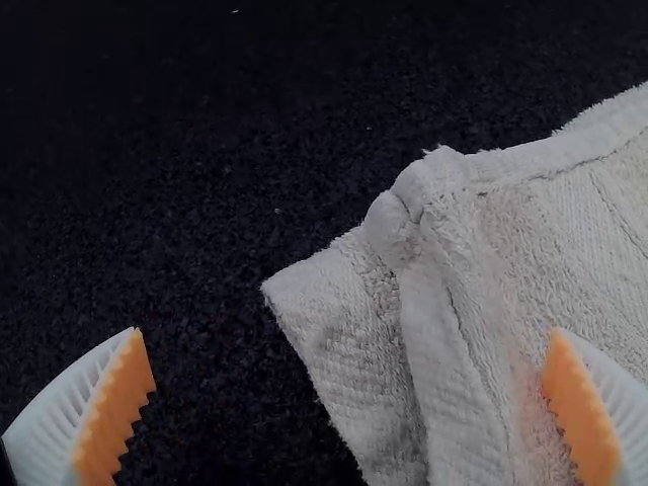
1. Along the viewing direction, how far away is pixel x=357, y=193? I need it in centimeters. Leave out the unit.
15.7
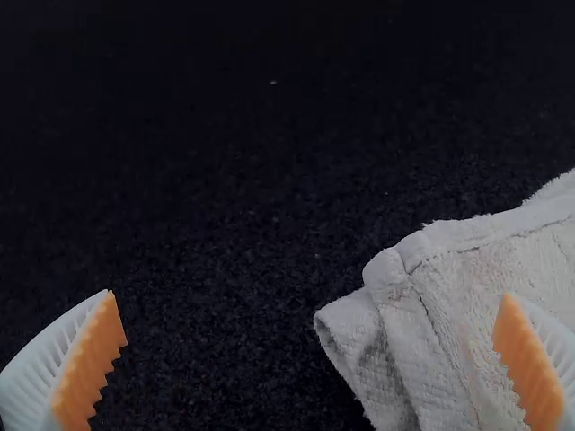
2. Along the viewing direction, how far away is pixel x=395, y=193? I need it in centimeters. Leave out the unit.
19.6
